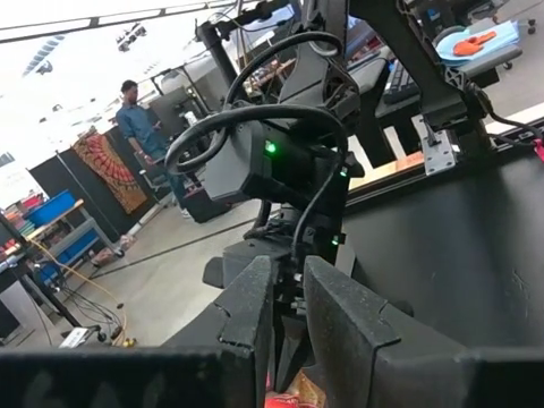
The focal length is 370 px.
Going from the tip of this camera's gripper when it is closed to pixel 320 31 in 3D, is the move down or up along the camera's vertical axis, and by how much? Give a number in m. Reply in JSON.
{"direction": "up", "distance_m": 0.186}

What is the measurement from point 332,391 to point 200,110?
5.215 metres

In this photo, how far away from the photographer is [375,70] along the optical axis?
3.617 ft

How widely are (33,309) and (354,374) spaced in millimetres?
4570

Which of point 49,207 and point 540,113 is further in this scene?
point 49,207

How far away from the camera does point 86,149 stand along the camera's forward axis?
5210 mm

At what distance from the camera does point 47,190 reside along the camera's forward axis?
478.5 cm

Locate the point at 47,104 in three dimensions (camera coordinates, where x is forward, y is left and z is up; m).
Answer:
(4.711, 2.986, 1.315)

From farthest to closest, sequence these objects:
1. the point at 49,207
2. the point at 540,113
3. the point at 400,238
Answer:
the point at 49,207 > the point at 540,113 > the point at 400,238

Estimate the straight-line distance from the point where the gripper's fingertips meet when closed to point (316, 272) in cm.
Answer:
1.7

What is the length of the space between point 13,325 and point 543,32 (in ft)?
19.580

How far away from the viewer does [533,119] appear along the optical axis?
25.45 inches

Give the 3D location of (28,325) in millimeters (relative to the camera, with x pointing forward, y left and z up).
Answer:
(3755, 2599, -1303)

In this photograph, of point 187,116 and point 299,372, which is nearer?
point 299,372

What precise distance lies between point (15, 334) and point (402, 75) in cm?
440.5

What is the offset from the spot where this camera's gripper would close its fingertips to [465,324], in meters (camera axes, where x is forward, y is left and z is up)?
(0.279, -0.196, -0.106)

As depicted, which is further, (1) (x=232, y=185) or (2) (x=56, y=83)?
(2) (x=56, y=83)

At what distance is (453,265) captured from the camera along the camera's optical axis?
0.471 m

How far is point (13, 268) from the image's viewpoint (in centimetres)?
280.9

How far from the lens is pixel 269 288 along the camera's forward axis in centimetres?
8.5

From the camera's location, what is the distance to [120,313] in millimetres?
3372

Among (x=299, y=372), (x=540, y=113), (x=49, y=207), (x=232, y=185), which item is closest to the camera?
(x=232, y=185)

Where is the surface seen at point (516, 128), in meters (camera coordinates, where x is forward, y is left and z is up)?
(0.636, -0.412, 0.127)

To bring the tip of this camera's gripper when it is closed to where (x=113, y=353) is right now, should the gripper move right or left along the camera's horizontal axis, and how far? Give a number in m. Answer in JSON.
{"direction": "left", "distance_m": 0.020}

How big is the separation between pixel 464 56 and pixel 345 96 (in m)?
0.825

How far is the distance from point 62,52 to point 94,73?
16.95 inches

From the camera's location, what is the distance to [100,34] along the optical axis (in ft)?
15.469
